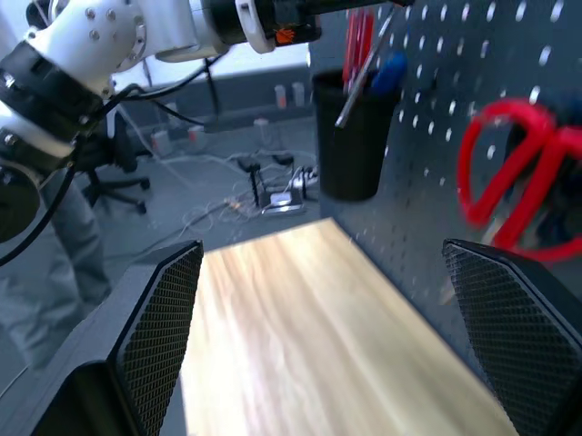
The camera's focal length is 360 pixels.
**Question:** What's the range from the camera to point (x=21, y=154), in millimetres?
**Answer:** about 241 millimetres

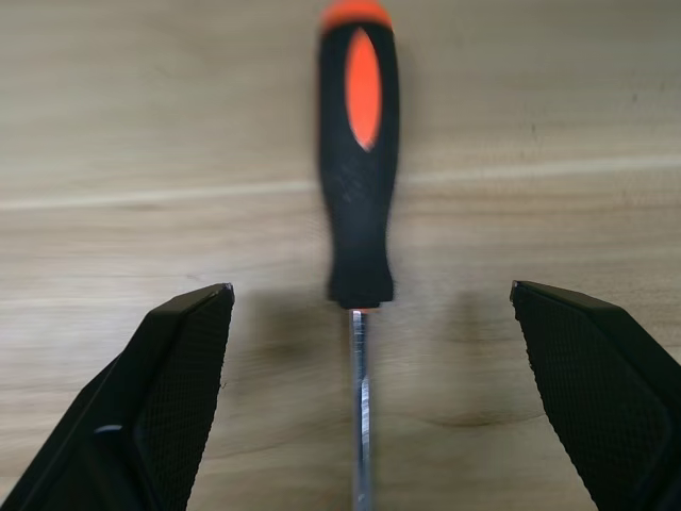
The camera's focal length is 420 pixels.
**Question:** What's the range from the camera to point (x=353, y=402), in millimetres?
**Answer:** about 122 millimetres

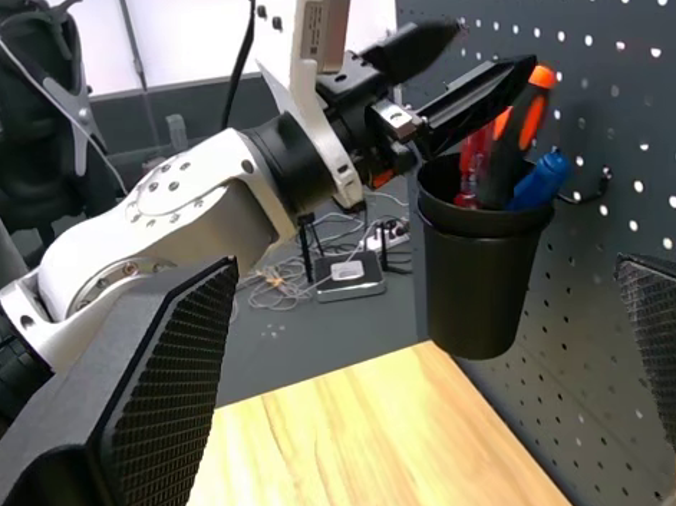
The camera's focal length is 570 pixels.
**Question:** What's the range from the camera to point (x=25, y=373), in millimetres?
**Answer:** about 226 millimetres

